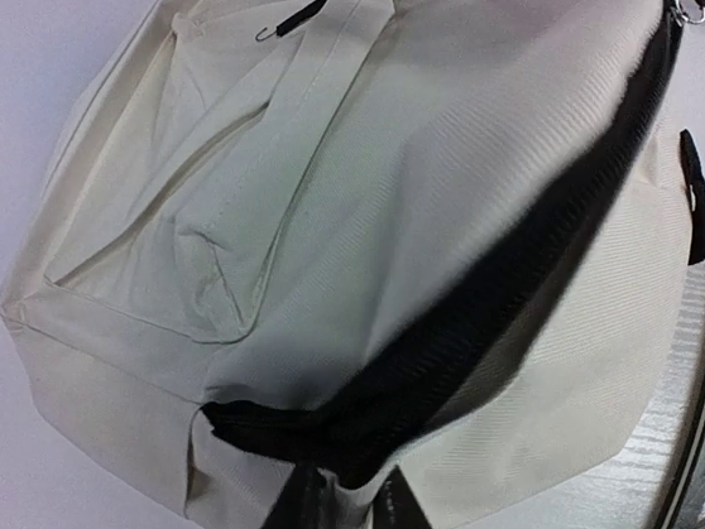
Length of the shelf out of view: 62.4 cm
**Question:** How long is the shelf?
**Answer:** 62.4 cm

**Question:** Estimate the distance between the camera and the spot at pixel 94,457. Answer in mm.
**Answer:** About 187 mm

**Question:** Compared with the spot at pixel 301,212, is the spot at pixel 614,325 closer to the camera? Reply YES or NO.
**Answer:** YES

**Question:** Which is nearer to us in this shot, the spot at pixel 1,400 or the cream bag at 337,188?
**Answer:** The cream bag at 337,188

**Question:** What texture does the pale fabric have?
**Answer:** It has a fine ribbed weave with thin parallel lines.

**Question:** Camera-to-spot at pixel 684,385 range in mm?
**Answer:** About 147 mm

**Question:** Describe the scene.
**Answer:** A cream fabric bag with black zips fills most of the view, lying on a pale surface. It has a pocket on the left and a long dark zip running diagonally across it. The dark tips of a gripper show at the bottom edge.

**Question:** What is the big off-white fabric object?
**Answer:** It is a bag, which looks like a backpack.

